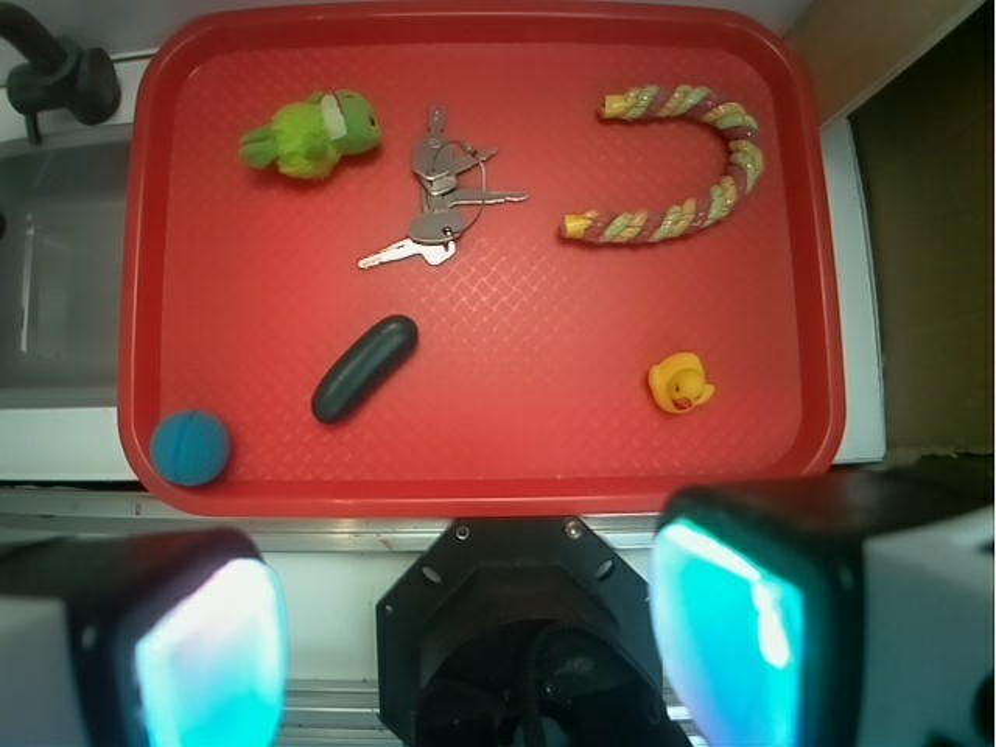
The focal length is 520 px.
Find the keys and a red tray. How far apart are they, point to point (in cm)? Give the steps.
Keys: pixel (445, 203), depth ≈ 30.1 cm
Red tray: pixel (467, 467), depth ≈ 29.3 cm
Gap across the image ≈ 15.5 cm
Depth gap = 30.1 − 29.3 = 0.8 cm
Straight-line distance = √(gap across the image² + depth gap²) = √(15.5² + 0.8²) = 15.5 cm
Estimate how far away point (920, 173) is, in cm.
27.1
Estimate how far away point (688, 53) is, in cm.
31.5
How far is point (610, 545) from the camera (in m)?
0.280
